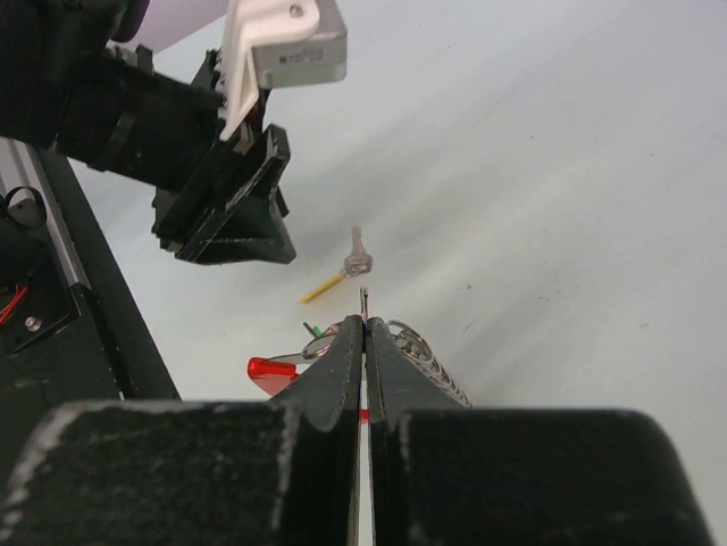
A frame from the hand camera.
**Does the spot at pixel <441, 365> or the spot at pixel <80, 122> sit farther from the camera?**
spot at pixel <441, 365>

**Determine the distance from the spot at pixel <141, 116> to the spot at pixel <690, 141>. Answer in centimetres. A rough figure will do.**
45

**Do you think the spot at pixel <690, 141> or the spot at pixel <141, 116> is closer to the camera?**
spot at pixel <141, 116>

